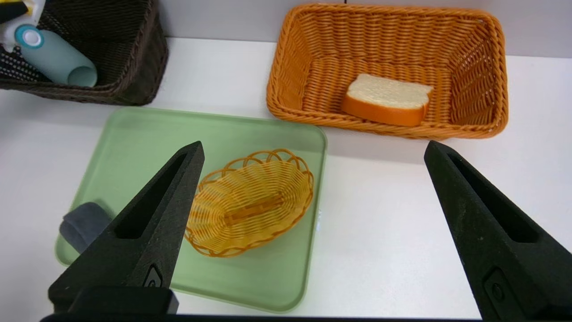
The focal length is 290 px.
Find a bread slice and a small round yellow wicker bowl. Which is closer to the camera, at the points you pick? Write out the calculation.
Bread slice: pixel (388, 101), depth ~ 34.7 cm
Small round yellow wicker bowl: pixel (253, 197), depth ~ 41.1 cm
Comparison: 34.7 < 41.1
Closer to the camera: bread slice
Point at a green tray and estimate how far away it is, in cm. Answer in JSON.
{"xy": [257, 280], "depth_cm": 38.7}
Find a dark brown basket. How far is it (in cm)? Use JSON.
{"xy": [112, 28], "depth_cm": 53.9}
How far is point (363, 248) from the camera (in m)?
0.386
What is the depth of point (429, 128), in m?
0.345
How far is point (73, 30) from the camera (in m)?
0.561
